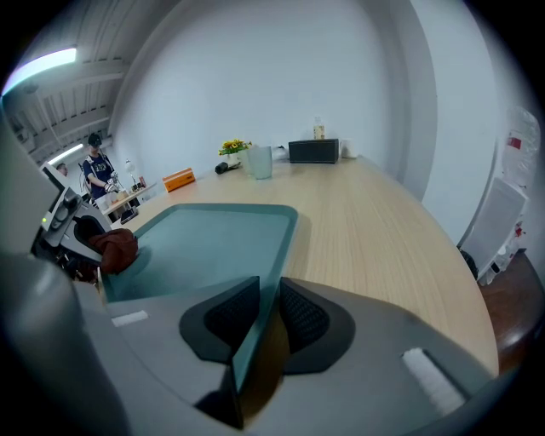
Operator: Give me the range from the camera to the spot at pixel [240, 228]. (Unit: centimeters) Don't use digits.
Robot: nineteen centimetres
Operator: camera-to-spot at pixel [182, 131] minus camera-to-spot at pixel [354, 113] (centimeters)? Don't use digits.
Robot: forty-one centimetres
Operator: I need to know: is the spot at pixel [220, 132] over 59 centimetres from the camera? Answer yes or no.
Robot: yes
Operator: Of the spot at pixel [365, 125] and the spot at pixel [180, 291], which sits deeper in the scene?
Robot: the spot at pixel [365, 125]
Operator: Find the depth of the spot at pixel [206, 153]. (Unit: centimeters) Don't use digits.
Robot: one hundred three centimetres
